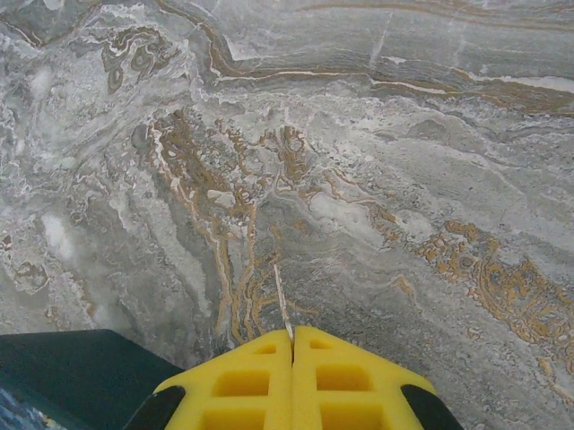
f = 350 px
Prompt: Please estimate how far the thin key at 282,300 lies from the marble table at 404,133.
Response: 0.098 metres

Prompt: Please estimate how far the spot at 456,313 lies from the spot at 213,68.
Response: 0.179 metres

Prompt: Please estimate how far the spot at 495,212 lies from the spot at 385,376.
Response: 0.115 metres

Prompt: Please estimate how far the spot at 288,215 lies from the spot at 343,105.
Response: 0.064 metres

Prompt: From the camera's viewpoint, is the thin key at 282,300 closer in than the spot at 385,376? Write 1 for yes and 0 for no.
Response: 0

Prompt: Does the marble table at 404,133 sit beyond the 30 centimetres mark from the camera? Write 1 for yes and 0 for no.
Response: 0

